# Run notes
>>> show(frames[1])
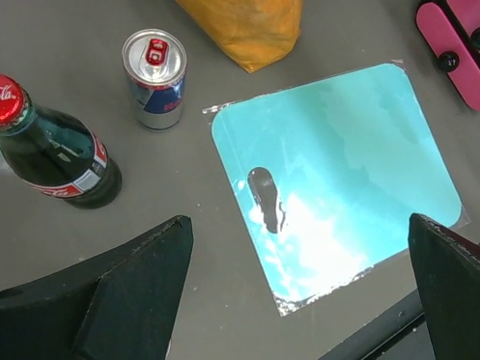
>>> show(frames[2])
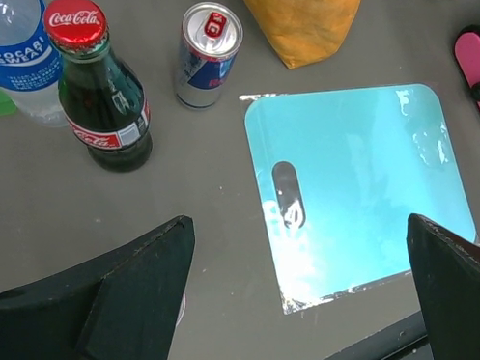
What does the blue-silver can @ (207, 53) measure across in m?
Maybe 0.051 m.
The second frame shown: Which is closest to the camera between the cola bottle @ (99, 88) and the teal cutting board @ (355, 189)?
The cola bottle is closest.
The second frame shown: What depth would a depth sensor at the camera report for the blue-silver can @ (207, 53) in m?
0.320 m.
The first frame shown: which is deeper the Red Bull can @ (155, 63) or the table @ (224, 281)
The table is the more distant one.
